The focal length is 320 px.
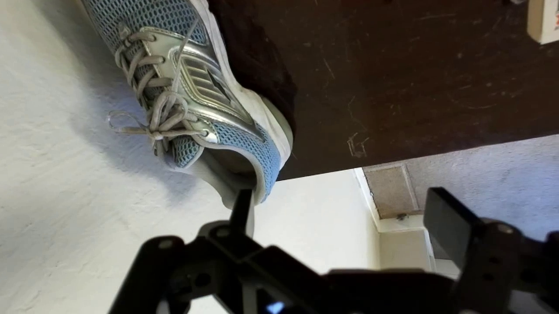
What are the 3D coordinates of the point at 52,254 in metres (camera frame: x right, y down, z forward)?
(-0.183, 0.076, 0.255)

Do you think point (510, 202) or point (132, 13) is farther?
point (510, 202)

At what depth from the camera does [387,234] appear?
1.62 m

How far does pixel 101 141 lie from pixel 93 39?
0.10 meters

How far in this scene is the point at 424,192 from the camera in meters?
1.50

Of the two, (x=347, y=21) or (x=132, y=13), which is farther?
(x=347, y=21)

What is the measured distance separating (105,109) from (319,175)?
659 mm

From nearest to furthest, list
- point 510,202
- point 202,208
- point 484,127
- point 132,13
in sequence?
1. point 132,13
2. point 484,127
3. point 202,208
4. point 510,202

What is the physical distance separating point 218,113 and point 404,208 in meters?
1.52

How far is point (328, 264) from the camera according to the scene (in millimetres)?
868

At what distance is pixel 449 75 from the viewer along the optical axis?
29.3 centimetres

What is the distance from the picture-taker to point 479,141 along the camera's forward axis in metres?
0.34

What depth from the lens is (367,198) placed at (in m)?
1.51

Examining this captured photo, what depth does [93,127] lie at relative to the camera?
11.85 inches

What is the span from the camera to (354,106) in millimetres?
332

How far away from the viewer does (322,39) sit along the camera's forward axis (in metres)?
0.29

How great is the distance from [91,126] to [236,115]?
0.460 ft

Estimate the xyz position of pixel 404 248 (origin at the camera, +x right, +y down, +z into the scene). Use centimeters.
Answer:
(59.5, 43.3, 155.6)

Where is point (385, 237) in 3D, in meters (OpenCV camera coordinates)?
(0.521, 0.390, 1.608)

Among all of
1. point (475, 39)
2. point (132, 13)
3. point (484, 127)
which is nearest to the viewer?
point (132, 13)

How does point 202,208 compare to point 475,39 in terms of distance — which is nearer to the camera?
point 475,39

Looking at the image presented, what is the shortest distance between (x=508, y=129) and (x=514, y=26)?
107mm

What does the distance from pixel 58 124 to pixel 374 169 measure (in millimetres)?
1320
